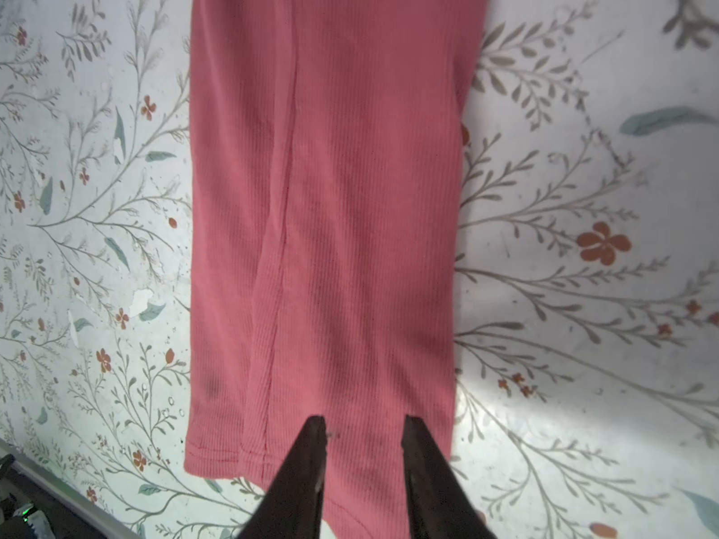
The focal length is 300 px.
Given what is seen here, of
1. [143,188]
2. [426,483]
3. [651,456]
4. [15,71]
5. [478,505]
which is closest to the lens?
[426,483]

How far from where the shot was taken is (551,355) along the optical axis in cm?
11.3

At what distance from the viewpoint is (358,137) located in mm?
123

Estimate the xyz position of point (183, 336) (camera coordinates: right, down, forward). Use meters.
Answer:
(-0.115, 0.041, 0.199)

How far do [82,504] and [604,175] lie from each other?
446mm

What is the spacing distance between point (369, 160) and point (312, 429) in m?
0.094

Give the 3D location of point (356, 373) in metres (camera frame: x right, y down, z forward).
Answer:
(-0.001, 0.044, 0.138)

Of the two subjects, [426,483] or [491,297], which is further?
[491,297]

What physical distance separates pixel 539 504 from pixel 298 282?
0.131 meters

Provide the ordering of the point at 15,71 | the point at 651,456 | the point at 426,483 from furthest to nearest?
1. the point at 15,71
2. the point at 651,456
3. the point at 426,483

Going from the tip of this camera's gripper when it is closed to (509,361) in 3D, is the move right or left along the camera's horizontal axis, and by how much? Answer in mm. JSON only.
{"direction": "right", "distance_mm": 59}

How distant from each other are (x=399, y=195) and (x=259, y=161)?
0.229ft

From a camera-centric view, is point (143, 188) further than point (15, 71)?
No

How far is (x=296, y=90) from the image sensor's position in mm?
129

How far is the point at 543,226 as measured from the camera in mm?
109

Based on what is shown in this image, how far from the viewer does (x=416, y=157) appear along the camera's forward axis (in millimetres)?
118

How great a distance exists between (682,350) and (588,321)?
2.7cm

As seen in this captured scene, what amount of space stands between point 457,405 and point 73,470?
0.363 metres

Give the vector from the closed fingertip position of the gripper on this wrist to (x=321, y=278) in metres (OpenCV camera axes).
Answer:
(-0.018, -0.045, 0.041)

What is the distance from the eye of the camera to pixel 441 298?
0.124 m

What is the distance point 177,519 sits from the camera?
22.6 centimetres

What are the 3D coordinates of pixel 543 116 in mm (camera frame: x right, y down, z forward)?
(66, -51, 104)

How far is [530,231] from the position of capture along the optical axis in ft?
0.362

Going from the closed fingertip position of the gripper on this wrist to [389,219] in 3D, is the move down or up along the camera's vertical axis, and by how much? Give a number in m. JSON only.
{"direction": "up", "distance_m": 0.068}

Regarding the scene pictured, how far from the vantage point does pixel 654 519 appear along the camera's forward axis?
0.105m

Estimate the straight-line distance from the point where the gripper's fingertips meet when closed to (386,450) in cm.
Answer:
5.3

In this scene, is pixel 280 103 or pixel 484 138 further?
pixel 280 103
